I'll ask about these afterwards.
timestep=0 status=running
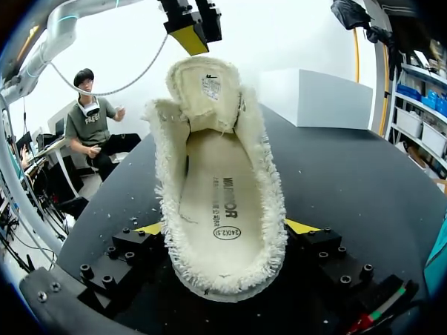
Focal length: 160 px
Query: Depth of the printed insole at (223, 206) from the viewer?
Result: 0.11 m
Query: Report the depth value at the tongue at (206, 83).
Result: 0.14 m
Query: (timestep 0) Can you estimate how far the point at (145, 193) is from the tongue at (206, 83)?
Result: 0.14 m
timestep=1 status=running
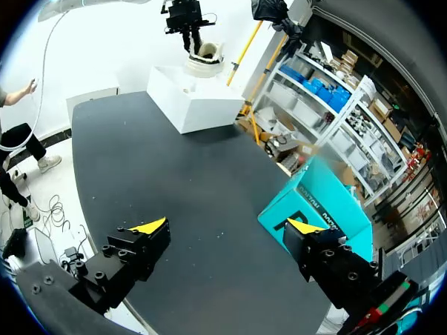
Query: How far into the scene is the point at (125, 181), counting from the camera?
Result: 0.34 m
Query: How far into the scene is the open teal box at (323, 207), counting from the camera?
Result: 0.52 m
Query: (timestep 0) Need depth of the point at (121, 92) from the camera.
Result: 1.28 m
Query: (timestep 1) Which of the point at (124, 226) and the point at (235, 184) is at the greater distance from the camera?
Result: The point at (235, 184)
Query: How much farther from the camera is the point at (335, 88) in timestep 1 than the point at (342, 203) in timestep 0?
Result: 1.56 m
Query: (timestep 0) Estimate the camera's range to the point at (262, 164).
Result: 0.09 m
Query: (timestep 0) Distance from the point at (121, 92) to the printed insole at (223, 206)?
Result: 1.82 m
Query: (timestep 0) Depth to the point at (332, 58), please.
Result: 1.07 m
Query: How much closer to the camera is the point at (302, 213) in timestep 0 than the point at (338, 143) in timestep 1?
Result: 1.56 m
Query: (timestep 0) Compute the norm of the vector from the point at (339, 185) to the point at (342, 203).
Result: 0.03 m
